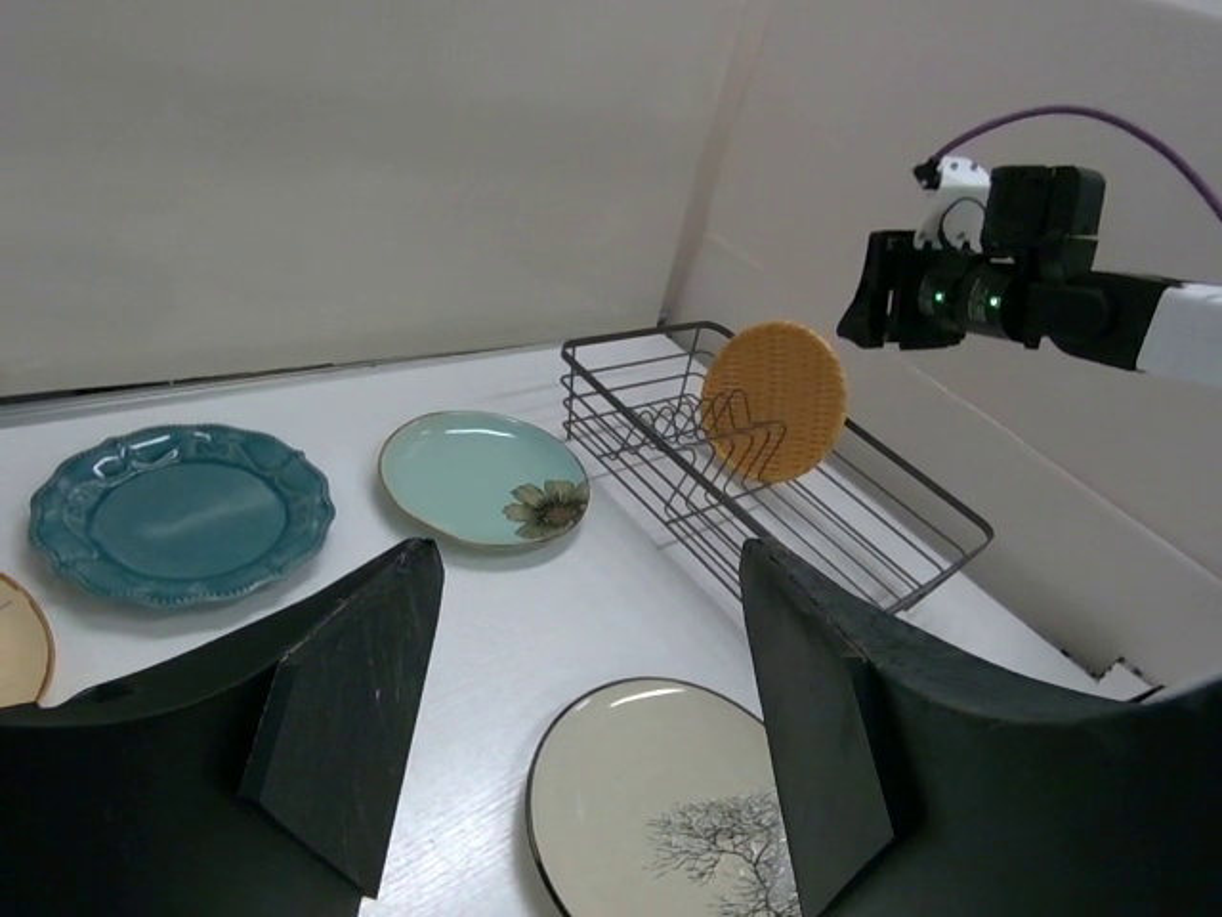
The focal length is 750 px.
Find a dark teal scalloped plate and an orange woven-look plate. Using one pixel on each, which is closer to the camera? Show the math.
Dark teal scalloped plate: at (167, 514), depth ≈ 57.5 cm
Orange woven-look plate: at (774, 392), depth ≈ 81.0 cm
Compare the depths: 57.5 < 81.0
Closer: dark teal scalloped plate
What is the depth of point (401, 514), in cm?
65.9
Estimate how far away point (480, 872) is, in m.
0.444
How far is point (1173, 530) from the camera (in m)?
0.729
